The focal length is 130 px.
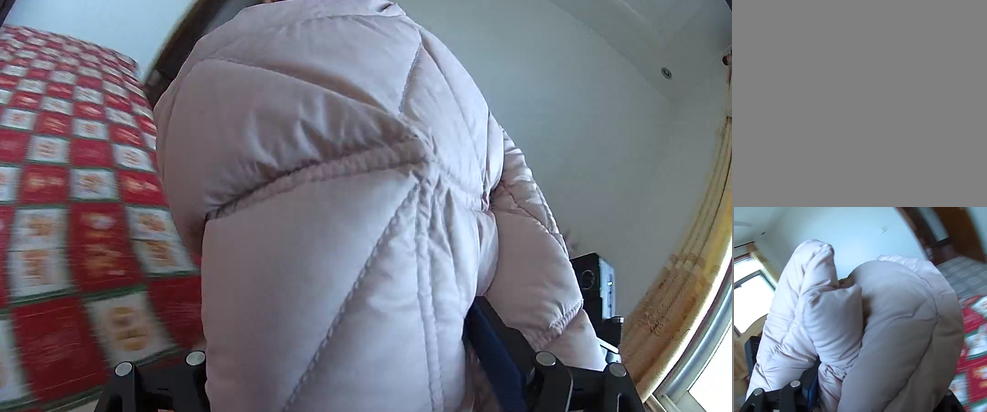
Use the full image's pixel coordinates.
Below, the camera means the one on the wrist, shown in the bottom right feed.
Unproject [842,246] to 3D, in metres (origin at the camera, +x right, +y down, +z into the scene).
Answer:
(-0.304, -1.155, 2.168)

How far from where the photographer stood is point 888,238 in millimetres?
1989

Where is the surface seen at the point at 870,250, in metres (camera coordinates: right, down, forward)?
(0.178, -1.046, 2.144)

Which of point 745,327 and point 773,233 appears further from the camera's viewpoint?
point 773,233

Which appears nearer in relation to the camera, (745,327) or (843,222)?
(745,327)

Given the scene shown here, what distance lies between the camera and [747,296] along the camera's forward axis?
1.62m

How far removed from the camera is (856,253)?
2200 millimetres

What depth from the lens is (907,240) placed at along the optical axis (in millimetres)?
1945

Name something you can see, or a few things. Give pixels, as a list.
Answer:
- curtained window (741, 295)
- wooden door (951, 212)

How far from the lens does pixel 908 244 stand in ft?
6.49

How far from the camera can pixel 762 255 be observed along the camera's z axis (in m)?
1.96

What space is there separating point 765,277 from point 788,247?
31.08 inches

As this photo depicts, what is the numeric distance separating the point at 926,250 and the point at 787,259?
2.83m

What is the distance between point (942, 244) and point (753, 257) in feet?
14.61

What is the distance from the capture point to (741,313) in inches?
56.13

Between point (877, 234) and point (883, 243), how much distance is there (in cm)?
20.0

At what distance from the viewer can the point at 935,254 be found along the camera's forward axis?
2.43m
